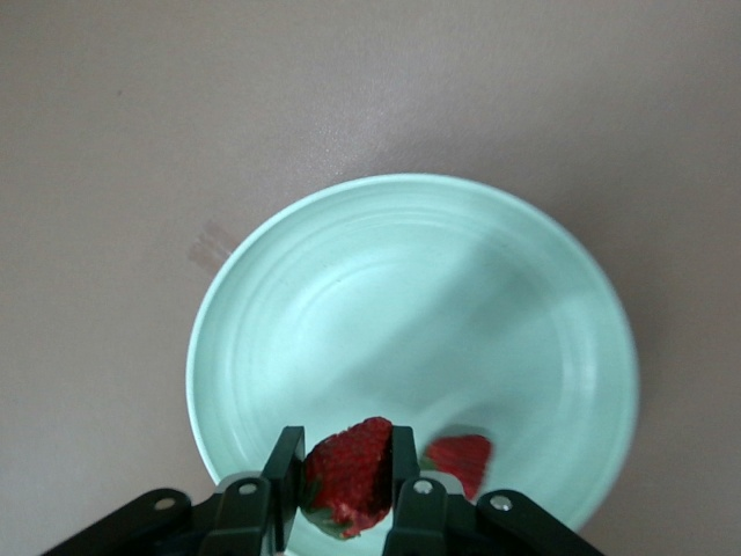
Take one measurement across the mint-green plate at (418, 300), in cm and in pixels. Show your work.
True span ≈ 18.6 cm
Edges: (199, 311), (636, 368)
Span in pixels = √((636 − 199)² + (368 − 311)²) = 441 px
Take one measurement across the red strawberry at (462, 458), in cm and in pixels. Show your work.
True span ≈ 2.6 cm
Edges: (435, 440), (484, 473)
Span in pixels = √((484 − 435)² + (473 − 440)²) = 59 px
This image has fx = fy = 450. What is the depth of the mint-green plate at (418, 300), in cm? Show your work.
Distance = focal length × true span ÷ span in pixels = 450 × 18.6 ÷ 441 = 19.0 cm
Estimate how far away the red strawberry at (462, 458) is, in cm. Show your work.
Distance = focal length × true span ÷ span in pixels = 450 × 2.6 ÷ 59 = 19.8 cm
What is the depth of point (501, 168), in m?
0.20
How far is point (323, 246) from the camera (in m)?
0.20
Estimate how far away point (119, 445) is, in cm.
23.9
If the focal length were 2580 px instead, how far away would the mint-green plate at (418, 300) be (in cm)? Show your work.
Distance = focal length × true span ÷ span in pixels = 2580 × 18.6 ÷ 441 = 108.8 cm
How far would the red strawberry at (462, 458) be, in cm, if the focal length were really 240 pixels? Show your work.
Distance = focal length × true span ÷ span in pixels = 240 × 2.6 ÷ 59 = 10.6 cm
